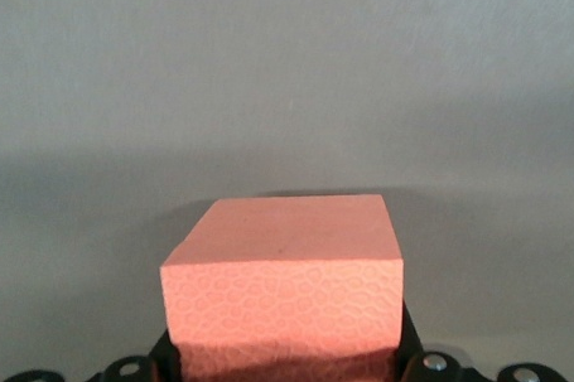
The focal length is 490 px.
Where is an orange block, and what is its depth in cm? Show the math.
Pixel: (284, 286)
Edge pixels: (167, 316), (400, 316)
Span in pixels = 400 - 167 = 233 px
Physical span ≈ 5.8 cm
Distance from the camera = focal length * physical span / span in pixels = 490 * 5.8 / 233 = 12.2 cm
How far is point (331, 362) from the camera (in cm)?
12.2
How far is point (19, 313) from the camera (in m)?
0.206
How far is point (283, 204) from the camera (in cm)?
17.0
